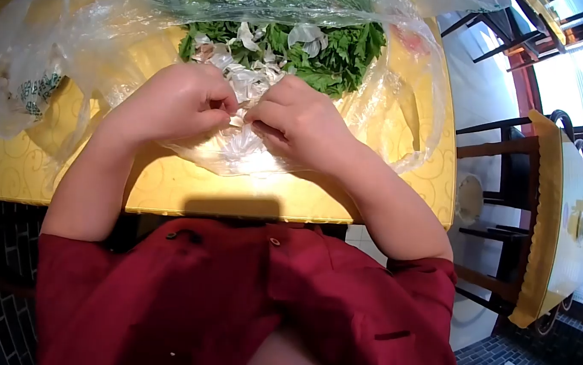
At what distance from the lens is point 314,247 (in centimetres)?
28.0

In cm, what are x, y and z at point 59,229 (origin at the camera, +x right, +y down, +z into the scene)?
(-25.4, 4.8, 20.2)

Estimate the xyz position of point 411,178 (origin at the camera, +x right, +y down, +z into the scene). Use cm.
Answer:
(18.9, -0.9, 37.9)

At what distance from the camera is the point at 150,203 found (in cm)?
29.8

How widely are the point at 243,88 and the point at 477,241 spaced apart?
5.536ft

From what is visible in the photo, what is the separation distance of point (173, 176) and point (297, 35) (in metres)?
0.232

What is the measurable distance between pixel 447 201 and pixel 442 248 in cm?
11.2

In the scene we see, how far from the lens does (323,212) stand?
1.134ft

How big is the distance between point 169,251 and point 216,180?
0.399ft

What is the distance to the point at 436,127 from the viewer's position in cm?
31.9

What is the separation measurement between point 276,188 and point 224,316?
19.1 cm

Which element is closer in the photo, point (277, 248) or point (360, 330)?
point (360, 330)

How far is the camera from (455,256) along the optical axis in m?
1.274

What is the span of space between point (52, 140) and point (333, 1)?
0.415 metres

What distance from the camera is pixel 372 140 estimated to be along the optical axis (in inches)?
14.03

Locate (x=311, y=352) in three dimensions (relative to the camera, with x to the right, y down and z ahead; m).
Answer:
(0.020, 0.130, 0.173)

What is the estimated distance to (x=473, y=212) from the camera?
1.033m

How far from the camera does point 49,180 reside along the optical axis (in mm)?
262

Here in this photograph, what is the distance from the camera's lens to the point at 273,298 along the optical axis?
207 millimetres
